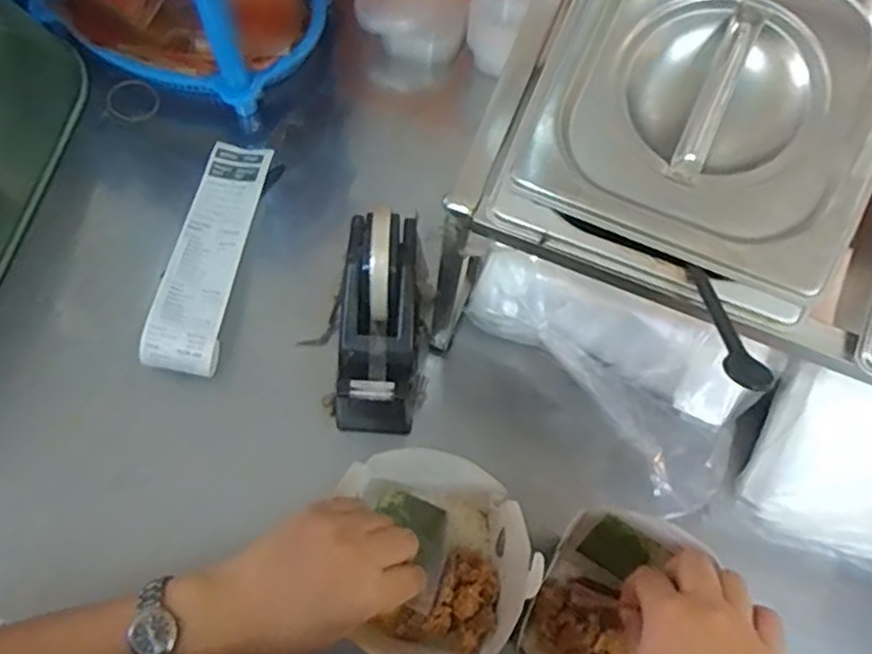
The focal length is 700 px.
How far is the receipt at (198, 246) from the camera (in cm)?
59.0
